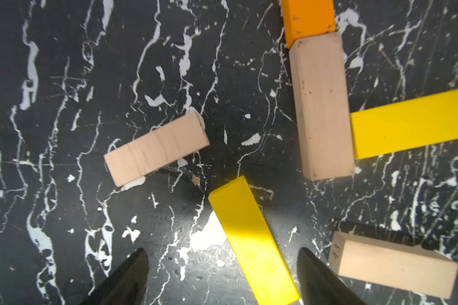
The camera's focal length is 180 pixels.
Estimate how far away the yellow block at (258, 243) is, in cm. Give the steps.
Physical size: about 2.8 cm
Edges: (235, 254), (272, 237)
Size in the image = sqrt((272 - 235)^2 + (254 - 237)^2) = 41 px
Depth = focal length * physical size / size in the image = 180 * 2.8 / 41 = 12.3 cm
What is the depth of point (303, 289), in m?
0.089
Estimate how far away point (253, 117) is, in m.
0.136
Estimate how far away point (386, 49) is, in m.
0.126
